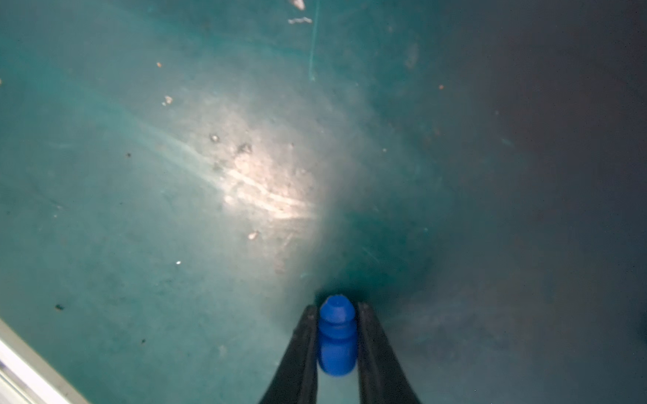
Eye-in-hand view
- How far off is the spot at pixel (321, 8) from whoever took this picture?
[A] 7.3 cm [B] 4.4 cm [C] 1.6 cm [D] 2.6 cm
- A
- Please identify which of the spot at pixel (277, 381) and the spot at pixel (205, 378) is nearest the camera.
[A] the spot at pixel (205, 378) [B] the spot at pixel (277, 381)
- B
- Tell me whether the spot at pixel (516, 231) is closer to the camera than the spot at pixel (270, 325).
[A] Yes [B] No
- A
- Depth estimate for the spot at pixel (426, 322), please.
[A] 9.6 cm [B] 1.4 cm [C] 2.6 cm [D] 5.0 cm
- A
